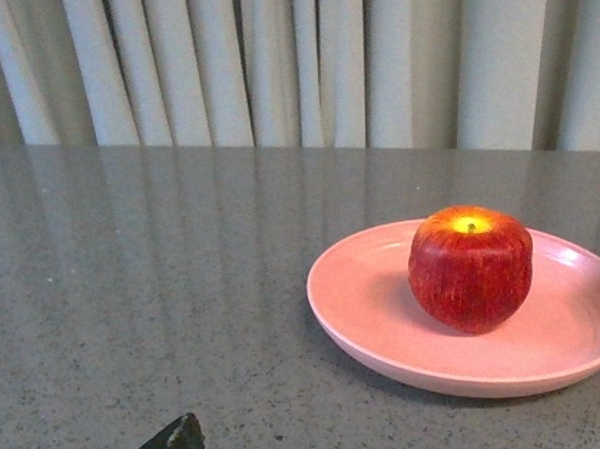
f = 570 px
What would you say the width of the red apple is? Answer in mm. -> 69
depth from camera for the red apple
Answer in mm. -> 304
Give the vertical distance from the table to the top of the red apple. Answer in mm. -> 65
